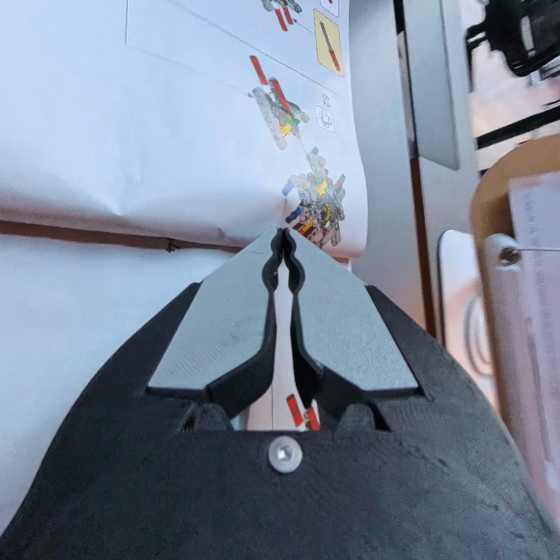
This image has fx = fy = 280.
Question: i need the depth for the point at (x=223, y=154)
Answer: Approximately 5.4 inches.

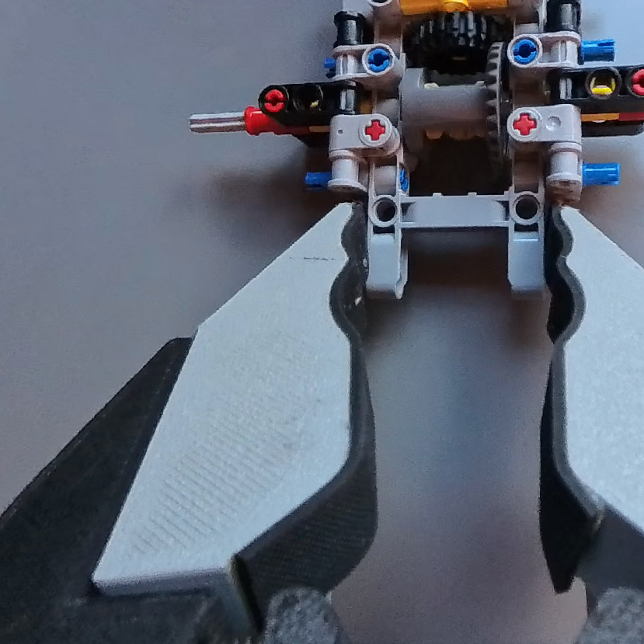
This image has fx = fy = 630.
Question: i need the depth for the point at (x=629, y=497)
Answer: Approximately 2.6 inches.

